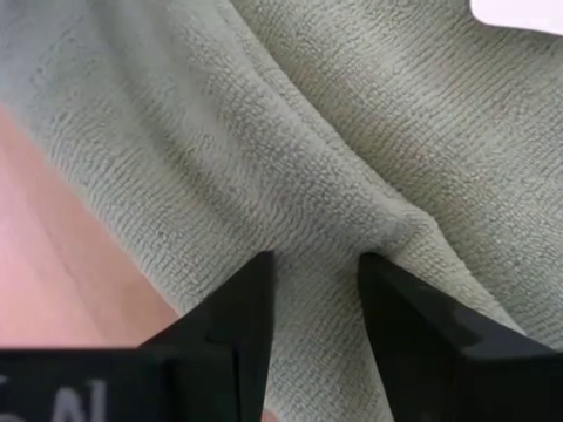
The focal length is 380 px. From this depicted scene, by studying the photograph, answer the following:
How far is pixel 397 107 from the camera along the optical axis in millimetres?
105

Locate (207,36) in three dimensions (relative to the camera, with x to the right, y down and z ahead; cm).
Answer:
(-2.1, -4.9, 10.8)

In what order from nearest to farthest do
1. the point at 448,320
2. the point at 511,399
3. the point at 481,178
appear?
the point at 511,399, the point at 448,320, the point at 481,178

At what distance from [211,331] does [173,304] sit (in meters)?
0.06

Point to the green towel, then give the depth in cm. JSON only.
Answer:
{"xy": [317, 239], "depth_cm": 10.5}

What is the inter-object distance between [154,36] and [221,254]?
0.07m

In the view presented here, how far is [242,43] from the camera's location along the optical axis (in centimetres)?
11.0

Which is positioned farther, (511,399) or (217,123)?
(217,123)

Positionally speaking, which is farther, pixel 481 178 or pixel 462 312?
pixel 481 178

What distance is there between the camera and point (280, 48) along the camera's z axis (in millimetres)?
114

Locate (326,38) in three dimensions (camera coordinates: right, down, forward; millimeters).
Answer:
(13, -50, 110)

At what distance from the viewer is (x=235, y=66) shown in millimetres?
106

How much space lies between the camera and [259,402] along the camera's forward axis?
82 mm

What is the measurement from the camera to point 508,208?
0.10 metres

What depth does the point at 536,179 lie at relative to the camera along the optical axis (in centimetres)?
9.9

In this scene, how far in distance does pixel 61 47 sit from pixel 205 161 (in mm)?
61

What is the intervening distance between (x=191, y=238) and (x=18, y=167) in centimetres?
7.9

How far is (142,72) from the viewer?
11.7 cm
